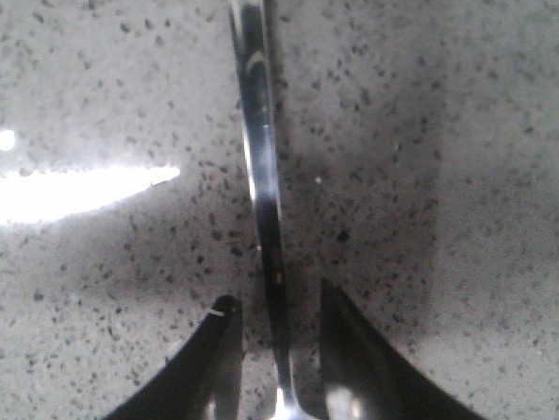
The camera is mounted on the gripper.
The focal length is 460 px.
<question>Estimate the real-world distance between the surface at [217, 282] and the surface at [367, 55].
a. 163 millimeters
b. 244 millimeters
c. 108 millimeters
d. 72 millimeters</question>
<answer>d</answer>
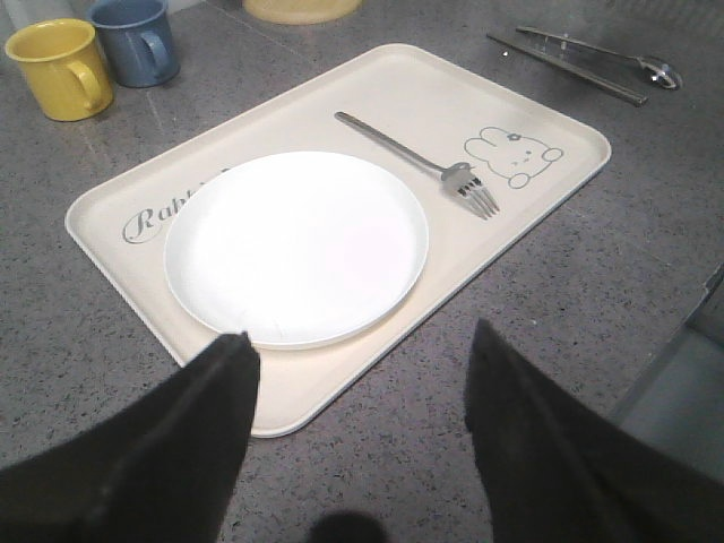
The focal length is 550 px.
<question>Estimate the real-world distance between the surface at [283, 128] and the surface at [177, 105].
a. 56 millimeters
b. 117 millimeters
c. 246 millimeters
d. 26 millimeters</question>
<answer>b</answer>
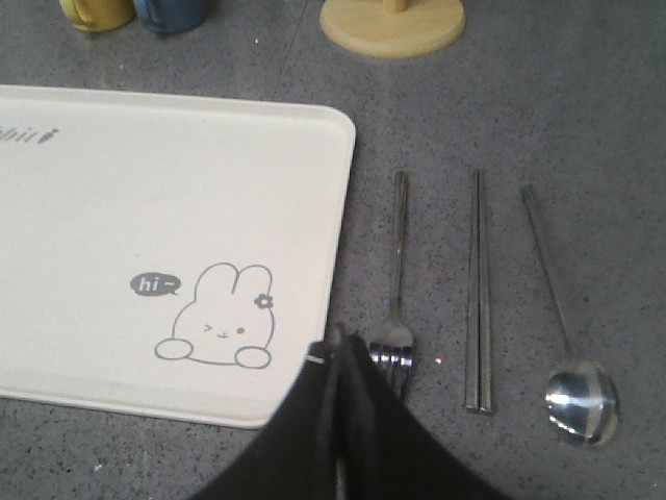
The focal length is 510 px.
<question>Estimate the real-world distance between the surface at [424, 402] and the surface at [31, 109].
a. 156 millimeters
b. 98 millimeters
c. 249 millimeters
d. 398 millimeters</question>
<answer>d</answer>
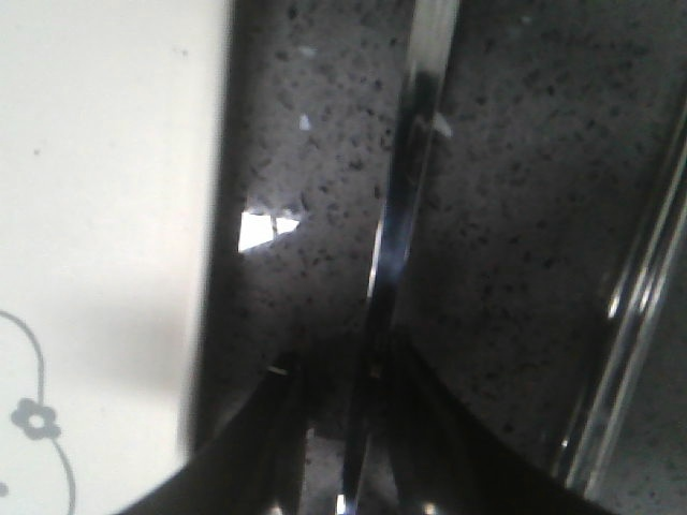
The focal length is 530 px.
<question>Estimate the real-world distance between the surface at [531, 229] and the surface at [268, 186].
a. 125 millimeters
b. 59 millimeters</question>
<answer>b</answer>
